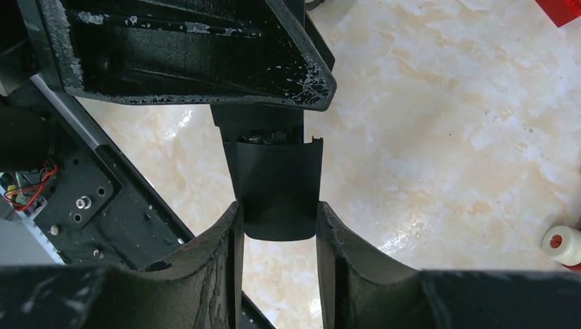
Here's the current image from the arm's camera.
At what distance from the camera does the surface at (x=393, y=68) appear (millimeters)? 243
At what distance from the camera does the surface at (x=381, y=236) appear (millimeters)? 256
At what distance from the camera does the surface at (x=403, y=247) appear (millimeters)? 253
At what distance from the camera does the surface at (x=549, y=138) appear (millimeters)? 228
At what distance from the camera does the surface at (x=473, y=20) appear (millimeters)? 230
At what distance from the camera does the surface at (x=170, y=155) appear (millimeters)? 285
